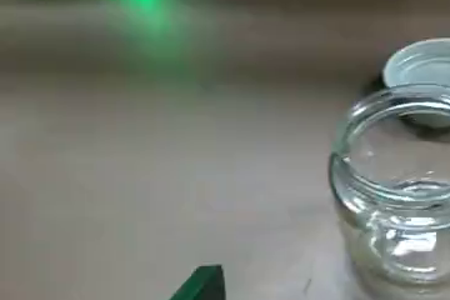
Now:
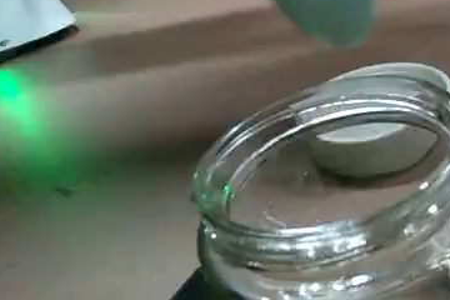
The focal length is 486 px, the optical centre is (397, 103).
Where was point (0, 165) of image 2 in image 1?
[158, 51]
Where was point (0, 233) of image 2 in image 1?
[173, 108]
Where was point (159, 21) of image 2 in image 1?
out of view
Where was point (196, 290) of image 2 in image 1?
on the gripper
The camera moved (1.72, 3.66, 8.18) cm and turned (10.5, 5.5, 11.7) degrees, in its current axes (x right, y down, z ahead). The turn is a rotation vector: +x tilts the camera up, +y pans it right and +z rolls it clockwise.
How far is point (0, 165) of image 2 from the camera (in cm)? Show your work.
Match in image 1: (158, 51)
Lens distortion: too large to triangulate
Depth: about 32.4 cm
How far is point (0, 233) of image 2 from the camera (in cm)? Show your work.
Match in image 1: (173, 108)
Lens distortion: small
Without the rotation = (173, 108) rotated by (-10.5, -5.5, -11.7) degrees = (122, 255)
Disparity in x = 122 - 0 = 122 px
Pixels from centre = 122 - 397 = -275 px
Depth = (focal length * move right - pixels from centre * move ahead) / disparity = (486 * 1.72 - (-275) * 8.18) / 122 = (835.92 - (-2249.5)) / 122 = 3085.42 / 122 = 25.3 cm
